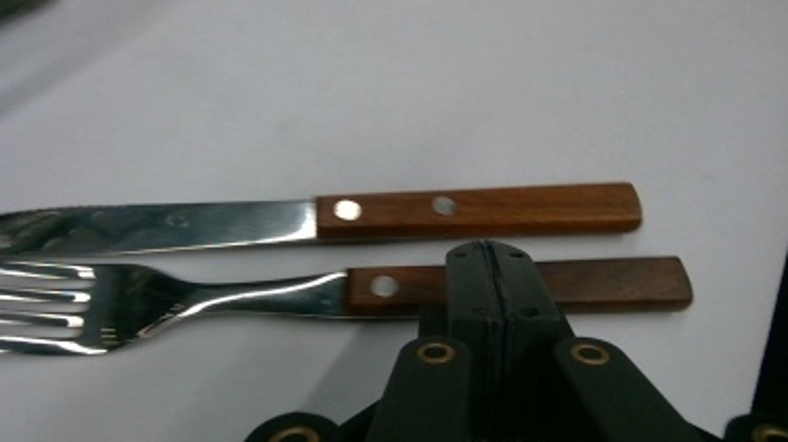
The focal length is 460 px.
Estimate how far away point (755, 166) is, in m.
0.17
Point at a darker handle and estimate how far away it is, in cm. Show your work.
Pixel: (562, 210)
Edges: (316, 220), (639, 206)
Size in pixels = sqrt((639 - 316)^2 + (220 - 206)^2) = 323 px
Actual size ≈ 9.6 cm
Distance from the camera = focal length * actual size / size in pixels = 460 * 9.6 / 323 = 13.7 cm
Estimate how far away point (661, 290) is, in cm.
12.8
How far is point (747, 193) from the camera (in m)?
0.16
